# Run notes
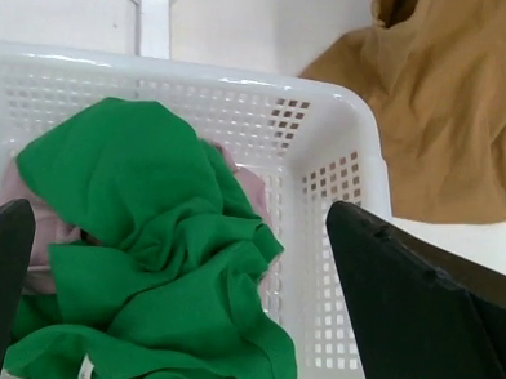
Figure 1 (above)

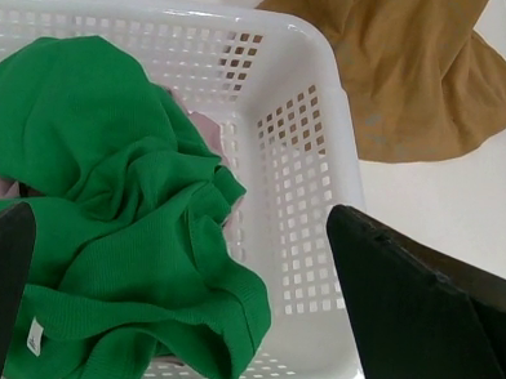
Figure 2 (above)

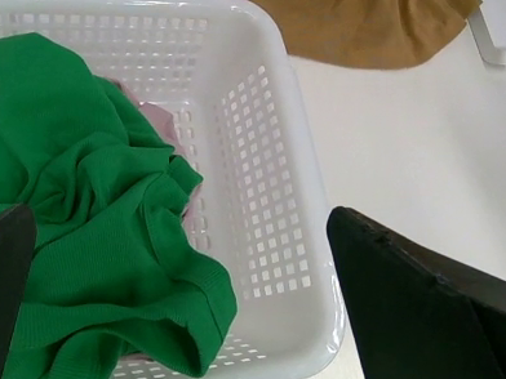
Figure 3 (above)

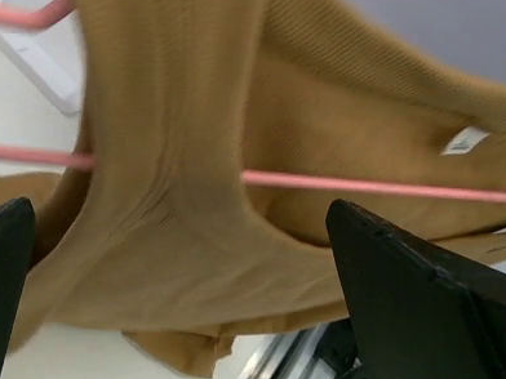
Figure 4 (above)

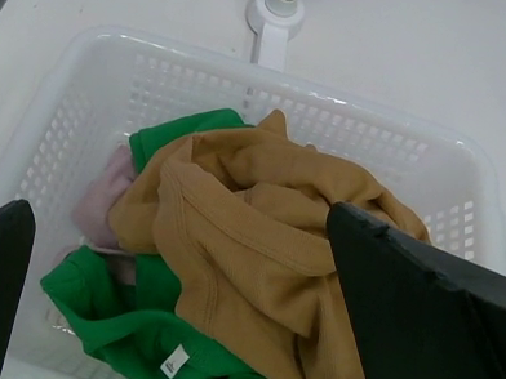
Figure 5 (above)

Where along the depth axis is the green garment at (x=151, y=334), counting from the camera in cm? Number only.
31.8
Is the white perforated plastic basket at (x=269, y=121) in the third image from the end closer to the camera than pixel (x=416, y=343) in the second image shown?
No.
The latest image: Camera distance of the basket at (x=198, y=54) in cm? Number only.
38.9
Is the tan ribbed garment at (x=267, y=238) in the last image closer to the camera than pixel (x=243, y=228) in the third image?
Yes.
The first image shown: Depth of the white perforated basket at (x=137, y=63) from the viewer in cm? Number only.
37.2
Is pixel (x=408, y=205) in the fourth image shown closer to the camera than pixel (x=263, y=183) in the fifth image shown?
Yes.
